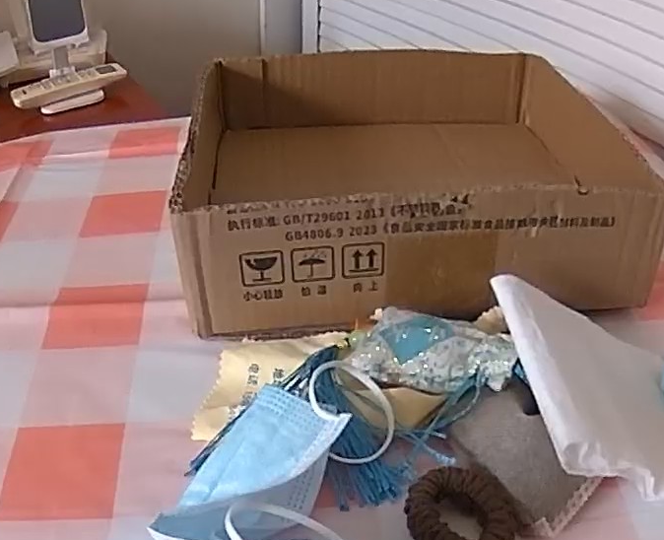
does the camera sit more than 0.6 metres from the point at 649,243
no
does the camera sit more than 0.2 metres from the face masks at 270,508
yes
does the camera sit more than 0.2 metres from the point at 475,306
yes
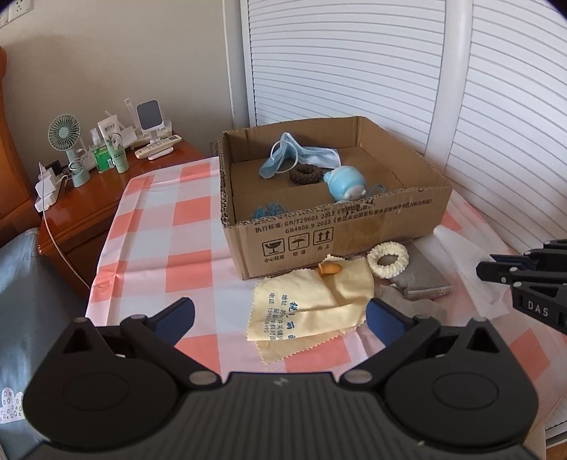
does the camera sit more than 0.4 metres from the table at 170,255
no
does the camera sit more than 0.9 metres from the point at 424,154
no
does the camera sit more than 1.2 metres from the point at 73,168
no
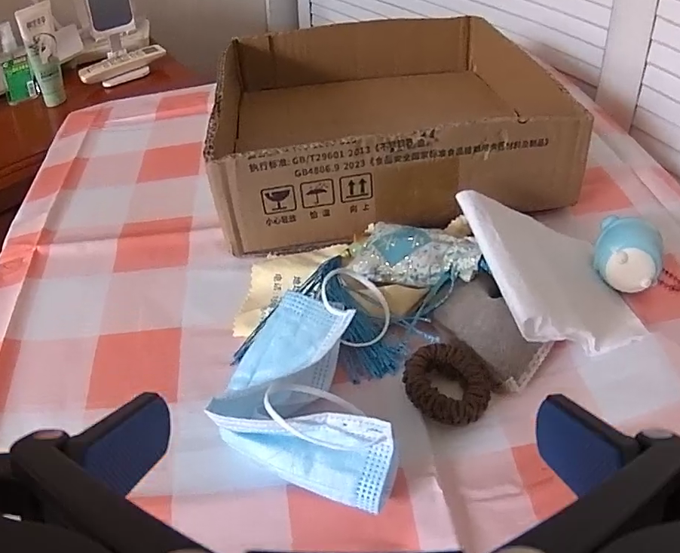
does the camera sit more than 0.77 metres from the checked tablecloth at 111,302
no
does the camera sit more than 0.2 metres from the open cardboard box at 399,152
yes
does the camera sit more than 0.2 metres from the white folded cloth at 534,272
yes
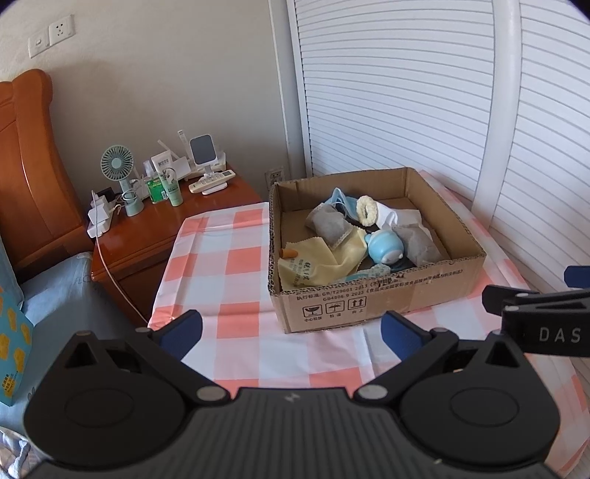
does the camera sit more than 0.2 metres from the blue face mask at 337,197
yes
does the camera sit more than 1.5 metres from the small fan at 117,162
no
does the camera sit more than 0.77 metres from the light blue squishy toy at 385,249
no
